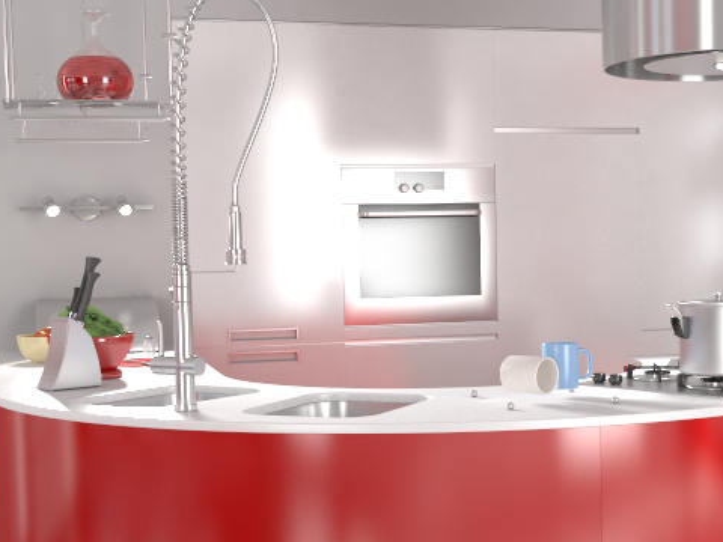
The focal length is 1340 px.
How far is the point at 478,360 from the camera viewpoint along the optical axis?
5074 mm

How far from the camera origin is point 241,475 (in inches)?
105

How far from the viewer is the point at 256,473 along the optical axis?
2.66 metres

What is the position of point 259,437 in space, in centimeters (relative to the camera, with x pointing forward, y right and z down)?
(265, -20, 33)

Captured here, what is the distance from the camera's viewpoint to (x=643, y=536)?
2.64 meters

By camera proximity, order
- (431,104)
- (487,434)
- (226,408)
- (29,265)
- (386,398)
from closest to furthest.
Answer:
(487,434) → (226,408) → (386,398) → (29,265) → (431,104)

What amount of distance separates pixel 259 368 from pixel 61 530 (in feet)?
6.42

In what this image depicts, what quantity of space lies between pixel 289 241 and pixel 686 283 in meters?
1.60

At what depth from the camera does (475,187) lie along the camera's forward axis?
16.6 ft

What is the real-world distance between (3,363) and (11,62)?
3.34ft

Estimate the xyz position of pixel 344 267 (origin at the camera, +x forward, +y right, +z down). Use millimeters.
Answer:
(4953, -62, -13)

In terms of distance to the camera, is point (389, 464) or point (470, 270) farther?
point (470, 270)

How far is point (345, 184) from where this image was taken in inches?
195

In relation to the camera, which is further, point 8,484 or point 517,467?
point 8,484

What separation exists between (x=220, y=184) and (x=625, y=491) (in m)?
2.55

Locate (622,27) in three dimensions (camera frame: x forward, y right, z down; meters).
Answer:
(3.16, 0.62, -0.58)

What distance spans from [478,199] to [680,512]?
2.52 metres

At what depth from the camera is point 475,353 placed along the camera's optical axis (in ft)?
16.6

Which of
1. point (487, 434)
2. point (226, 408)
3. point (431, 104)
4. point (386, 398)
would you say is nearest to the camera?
point (487, 434)

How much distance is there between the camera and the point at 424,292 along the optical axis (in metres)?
5.02

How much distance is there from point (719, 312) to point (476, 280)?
7.14ft

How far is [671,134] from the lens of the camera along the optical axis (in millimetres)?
5238

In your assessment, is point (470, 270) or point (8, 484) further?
point (470, 270)
